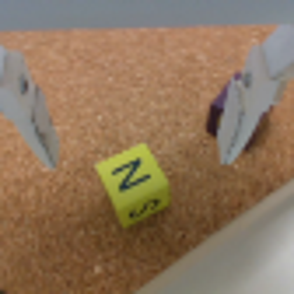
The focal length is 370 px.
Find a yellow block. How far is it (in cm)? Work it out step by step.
Location: (138, 187)
Endpoints: (108, 197), (158, 172)
Size in the image = sqrt((158 - 108)^2 + (197 - 172)^2) = 56 px
True size: about 3.3 cm
Depth = focal length * true size / size in the image = 370 * 3.3 / 56 = 21.8 cm
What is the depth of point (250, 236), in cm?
23.5
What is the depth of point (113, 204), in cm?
21.9
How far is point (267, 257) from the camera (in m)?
0.23
